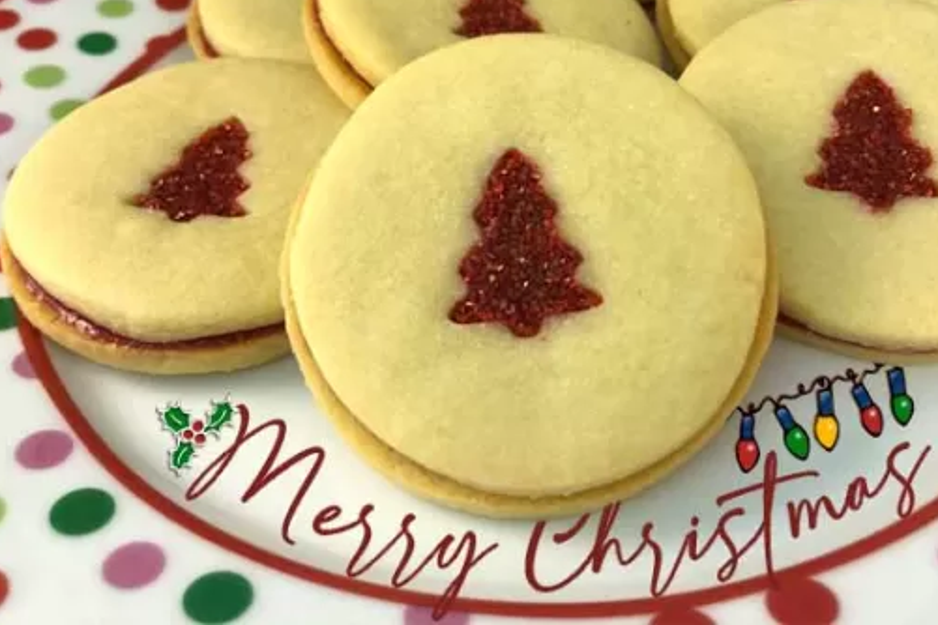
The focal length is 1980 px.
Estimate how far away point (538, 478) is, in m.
0.25
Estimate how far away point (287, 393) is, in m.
0.28
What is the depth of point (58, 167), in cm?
29.0
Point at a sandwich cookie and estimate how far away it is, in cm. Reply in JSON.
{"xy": [530, 276], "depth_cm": 26.2}
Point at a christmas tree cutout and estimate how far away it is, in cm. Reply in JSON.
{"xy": [519, 255], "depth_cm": 26.3}
